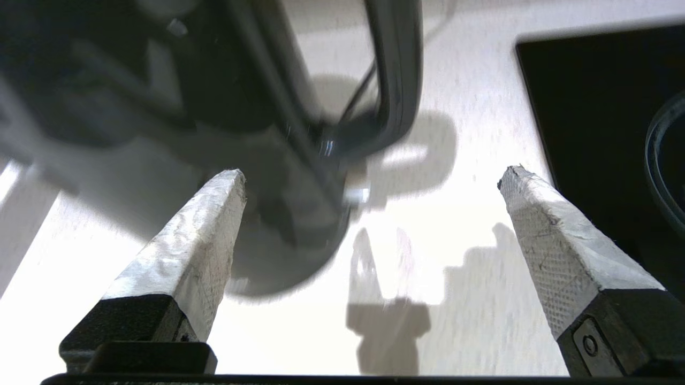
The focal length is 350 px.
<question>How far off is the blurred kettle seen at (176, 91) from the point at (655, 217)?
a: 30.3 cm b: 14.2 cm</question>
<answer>a</answer>
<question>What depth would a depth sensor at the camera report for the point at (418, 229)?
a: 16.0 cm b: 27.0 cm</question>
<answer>b</answer>
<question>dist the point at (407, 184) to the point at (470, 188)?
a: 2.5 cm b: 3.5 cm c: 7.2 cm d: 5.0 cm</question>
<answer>d</answer>
